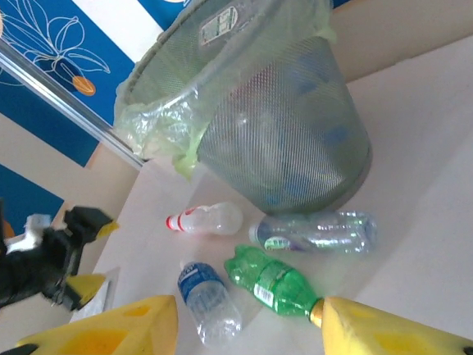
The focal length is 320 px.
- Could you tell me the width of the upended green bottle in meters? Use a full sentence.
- Side to side, the width of the upended green bottle is about 0.058 m.
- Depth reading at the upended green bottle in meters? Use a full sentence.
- The camera sees the upended green bottle at a depth of 0.392 m.
